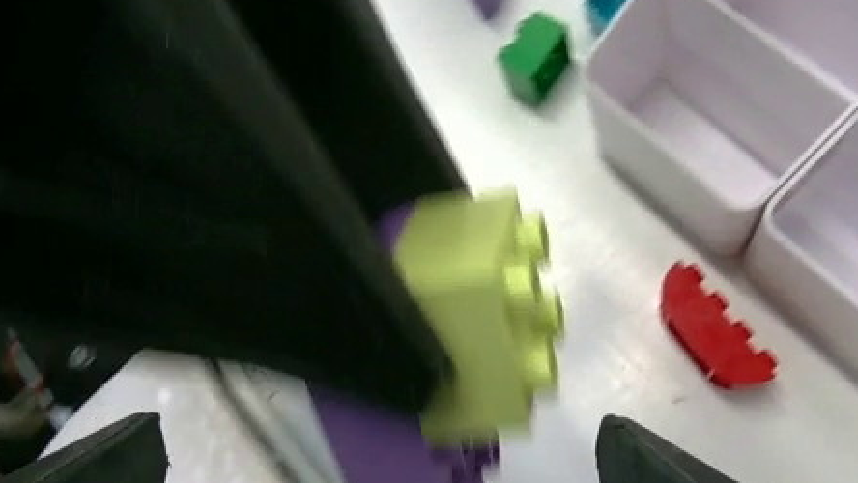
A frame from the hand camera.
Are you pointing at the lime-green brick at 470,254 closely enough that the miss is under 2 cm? Nope
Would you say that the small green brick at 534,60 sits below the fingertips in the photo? Nope
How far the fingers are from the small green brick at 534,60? Roughly 27.3 cm
